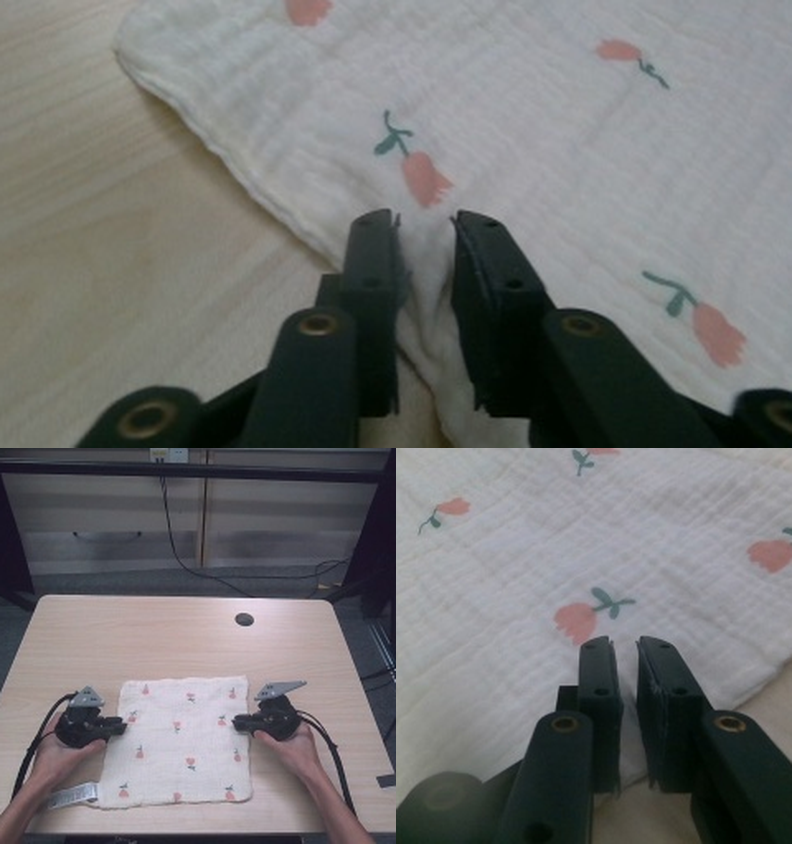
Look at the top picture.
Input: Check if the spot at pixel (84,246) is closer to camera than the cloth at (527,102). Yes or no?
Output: Yes
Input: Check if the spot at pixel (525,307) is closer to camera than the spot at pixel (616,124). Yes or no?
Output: Yes
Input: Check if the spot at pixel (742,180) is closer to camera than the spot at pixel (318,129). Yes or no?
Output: No
